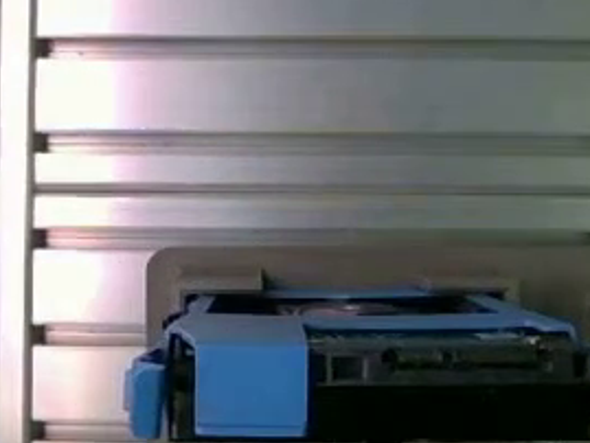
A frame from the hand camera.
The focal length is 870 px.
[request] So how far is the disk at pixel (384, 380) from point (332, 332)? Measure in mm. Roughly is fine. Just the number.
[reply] 27
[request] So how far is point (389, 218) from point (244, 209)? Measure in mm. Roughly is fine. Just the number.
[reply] 60
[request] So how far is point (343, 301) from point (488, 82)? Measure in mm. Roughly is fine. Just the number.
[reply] 113
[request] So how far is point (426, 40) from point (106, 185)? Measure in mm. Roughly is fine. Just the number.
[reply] 146
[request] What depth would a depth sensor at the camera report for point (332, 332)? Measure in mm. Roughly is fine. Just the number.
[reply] 230
